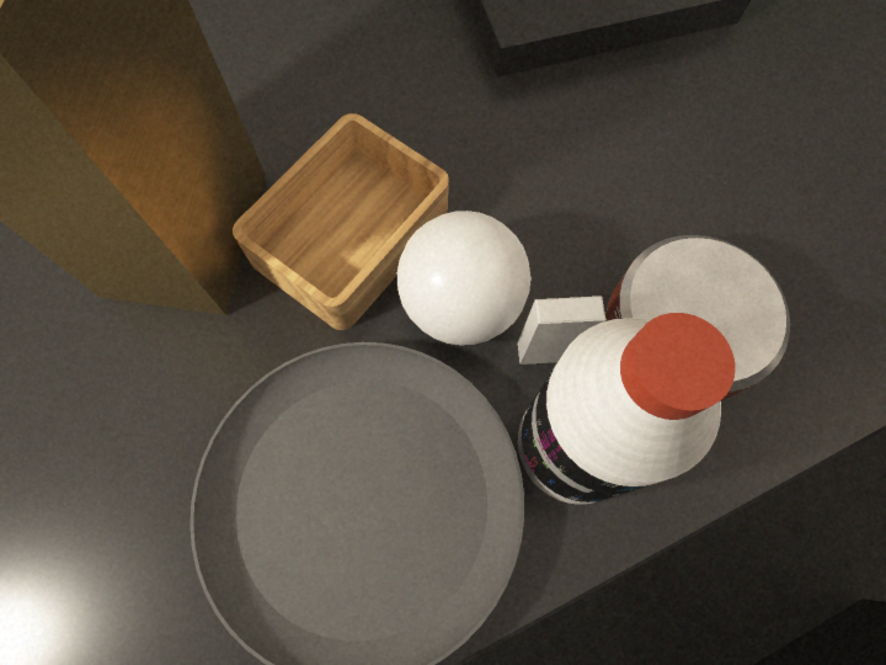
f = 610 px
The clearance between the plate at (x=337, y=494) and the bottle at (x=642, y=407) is 0.5 cm.
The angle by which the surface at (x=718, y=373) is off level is 0 deg.
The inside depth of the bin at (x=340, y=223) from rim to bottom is 2.9 cm.
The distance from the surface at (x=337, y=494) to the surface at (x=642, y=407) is 16.9 cm.
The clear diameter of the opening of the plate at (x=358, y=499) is 15.1 cm.
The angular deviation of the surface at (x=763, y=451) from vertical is 90 deg.
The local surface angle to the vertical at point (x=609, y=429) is 31 deg.
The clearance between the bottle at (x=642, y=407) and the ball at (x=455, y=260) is 3.3 cm.
